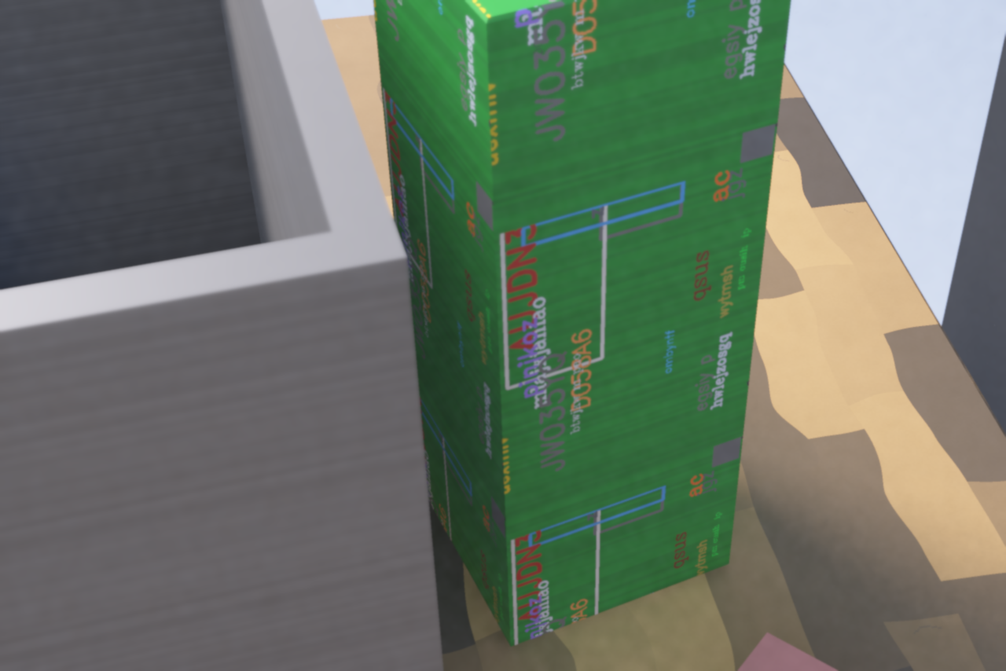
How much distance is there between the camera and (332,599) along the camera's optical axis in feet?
0.82

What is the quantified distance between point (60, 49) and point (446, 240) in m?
0.19

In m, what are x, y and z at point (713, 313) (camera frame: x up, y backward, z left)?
(0.006, -0.375, -0.054)

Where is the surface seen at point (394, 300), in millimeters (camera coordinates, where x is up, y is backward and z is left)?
(5, -211, 16)

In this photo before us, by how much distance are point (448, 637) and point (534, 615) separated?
0.03 m

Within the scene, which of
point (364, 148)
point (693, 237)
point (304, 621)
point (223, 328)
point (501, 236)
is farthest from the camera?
point (693, 237)

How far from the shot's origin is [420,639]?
0.859ft

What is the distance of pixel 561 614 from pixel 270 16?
0.729 ft

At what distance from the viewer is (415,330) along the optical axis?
16.60 inches

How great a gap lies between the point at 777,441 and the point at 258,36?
0.835 ft

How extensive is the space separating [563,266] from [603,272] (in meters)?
0.01

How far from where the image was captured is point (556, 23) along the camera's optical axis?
301mm

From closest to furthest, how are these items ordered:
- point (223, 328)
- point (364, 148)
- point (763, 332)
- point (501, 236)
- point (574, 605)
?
1. point (223, 328)
2. point (364, 148)
3. point (501, 236)
4. point (574, 605)
5. point (763, 332)

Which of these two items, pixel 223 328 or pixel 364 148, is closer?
pixel 223 328

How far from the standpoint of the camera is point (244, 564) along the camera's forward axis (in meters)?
0.24

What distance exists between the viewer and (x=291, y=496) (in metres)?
0.23

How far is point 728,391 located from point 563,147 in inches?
4.16

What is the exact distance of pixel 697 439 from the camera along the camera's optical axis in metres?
0.40

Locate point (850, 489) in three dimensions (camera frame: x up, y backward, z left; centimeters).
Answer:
(-5.0, -47.0, -11.3)

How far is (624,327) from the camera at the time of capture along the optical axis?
0.36 meters

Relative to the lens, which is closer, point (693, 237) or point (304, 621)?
point (304, 621)

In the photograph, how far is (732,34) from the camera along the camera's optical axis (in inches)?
12.69

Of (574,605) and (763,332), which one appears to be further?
(763,332)
